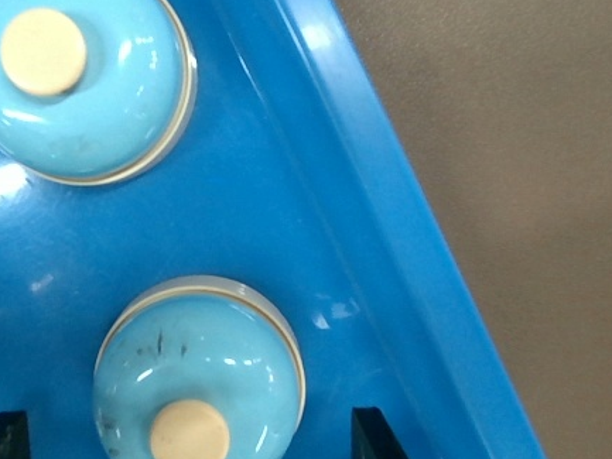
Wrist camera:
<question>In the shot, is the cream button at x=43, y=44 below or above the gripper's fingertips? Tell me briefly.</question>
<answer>In the shot, the cream button at x=43, y=44 is above the gripper's fingertips.</answer>
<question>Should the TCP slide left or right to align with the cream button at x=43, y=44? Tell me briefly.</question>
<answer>My answer: left.</answer>
